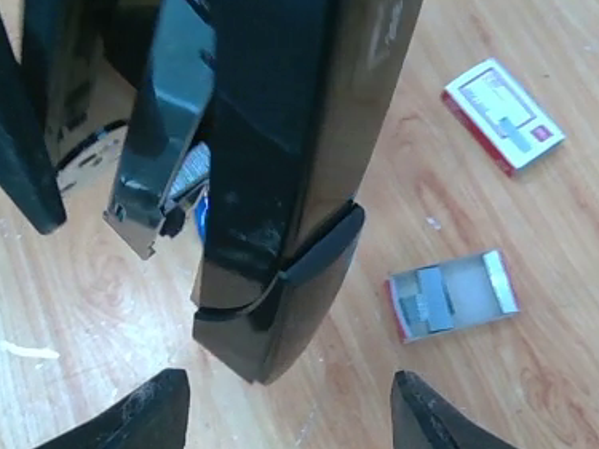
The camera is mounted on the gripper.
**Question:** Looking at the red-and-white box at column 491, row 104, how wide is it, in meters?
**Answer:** Roughly 0.043 meters

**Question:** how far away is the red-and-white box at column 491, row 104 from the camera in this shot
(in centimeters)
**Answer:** Roughly 37.7 centimeters

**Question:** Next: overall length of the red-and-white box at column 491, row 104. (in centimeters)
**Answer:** Roughly 7.0 centimeters

